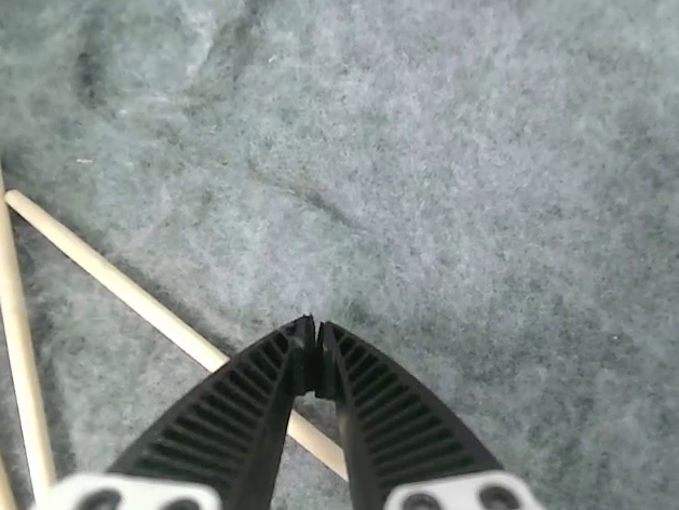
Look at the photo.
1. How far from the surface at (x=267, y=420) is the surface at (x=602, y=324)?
Approx. 0.098m
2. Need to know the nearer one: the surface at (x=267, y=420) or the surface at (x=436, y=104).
The surface at (x=267, y=420)
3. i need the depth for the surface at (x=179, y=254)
Approx. 0.143m
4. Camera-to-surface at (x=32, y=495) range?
Approx. 0.136m
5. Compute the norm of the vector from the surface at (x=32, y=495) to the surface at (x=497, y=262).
Approx. 0.146m
